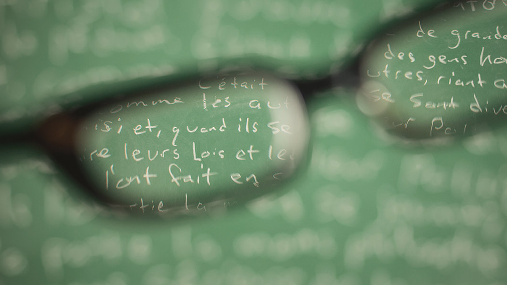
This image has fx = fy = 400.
The eyeglasses near column 385, row 78 to the right lens near column 195, row 145, how far? Reply in plain English. The 3D distance between the eyeglasses near column 385, row 78 and the right lens near column 195, row 145 comes to 4.6 cm.
length the right lens near column 195, row 145 please
Reply in plain English. Tip to tip, the right lens near column 195, row 145 measures about 5.2 cm.
